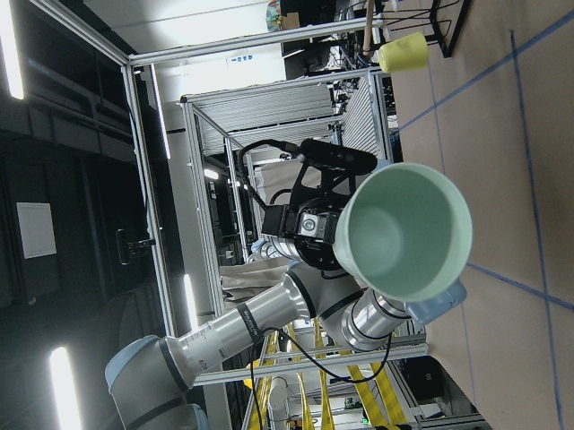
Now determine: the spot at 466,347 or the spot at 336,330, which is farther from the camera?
The spot at 466,347.
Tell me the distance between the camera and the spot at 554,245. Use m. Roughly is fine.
About 0.63 meters.
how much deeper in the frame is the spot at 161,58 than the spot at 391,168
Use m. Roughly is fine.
About 1.18 meters.
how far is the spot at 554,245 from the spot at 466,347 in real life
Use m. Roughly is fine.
About 0.57 meters.
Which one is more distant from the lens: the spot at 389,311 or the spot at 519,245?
The spot at 519,245.
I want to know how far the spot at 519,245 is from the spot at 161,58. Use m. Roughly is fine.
About 1.27 meters.
